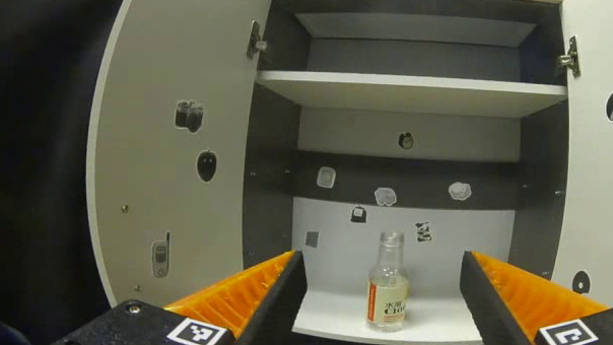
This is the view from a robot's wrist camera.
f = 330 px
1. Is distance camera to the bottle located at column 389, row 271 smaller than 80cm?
Yes
